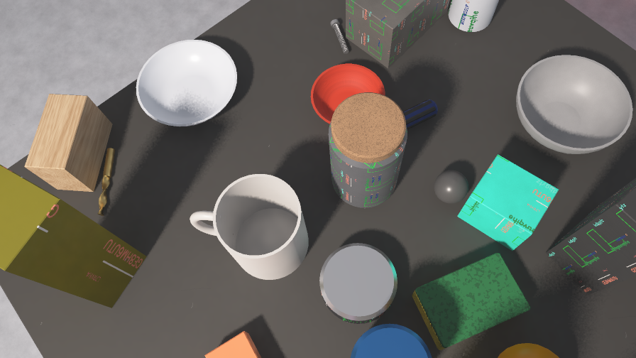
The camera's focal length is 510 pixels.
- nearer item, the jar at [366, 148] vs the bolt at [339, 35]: jar
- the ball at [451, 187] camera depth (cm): 58.3
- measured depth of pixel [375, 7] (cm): 63.2
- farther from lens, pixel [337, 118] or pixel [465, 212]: pixel [465, 212]
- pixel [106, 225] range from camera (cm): 62.8
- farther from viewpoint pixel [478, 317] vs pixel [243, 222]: pixel [243, 222]
